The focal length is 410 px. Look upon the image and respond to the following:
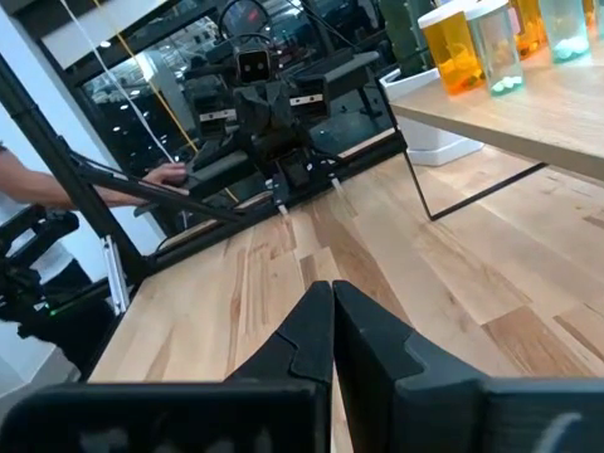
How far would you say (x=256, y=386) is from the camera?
0.114ft

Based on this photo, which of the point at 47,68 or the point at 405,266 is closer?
the point at 405,266

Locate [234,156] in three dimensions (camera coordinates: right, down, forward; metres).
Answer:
(-0.187, -0.194, 1.130)

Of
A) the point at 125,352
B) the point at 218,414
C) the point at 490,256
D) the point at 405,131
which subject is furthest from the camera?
the point at 405,131

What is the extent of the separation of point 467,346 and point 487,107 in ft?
0.56

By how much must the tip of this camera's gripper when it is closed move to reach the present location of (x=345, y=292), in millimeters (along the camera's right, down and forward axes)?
(1, -3, -13)

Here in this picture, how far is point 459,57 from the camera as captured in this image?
32.3 cm

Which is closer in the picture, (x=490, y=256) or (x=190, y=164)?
(x=490, y=256)

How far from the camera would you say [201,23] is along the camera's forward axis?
11.238ft

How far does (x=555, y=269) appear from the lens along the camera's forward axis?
0.33 metres

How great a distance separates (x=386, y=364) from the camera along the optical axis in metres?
0.06

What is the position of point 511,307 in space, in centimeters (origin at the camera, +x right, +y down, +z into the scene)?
(16.2, 6.3, 31.5)

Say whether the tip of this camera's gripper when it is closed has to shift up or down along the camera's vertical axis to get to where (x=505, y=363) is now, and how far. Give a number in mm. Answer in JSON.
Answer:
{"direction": "down", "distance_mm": 74}

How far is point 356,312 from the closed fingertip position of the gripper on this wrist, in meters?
0.03

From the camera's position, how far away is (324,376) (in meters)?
0.06

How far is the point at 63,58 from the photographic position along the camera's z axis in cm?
330.7

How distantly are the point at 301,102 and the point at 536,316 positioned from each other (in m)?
0.41

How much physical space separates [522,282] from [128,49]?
3.79 meters

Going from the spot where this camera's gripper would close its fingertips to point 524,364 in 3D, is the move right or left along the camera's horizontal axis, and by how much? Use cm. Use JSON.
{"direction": "right", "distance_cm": 13.8}

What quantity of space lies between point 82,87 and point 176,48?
34.06 inches

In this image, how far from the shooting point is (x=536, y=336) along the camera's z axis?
28.3 cm

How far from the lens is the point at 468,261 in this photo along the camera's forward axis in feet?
1.27

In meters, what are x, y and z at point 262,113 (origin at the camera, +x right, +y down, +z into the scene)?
(-0.053, -0.150, 0.543)

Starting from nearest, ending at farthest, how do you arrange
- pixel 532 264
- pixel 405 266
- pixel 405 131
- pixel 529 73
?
pixel 529 73, pixel 532 264, pixel 405 266, pixel 405 131

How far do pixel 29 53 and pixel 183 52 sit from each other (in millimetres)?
1160

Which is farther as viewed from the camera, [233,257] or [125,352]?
[233,257]

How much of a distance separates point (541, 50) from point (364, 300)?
0.34m
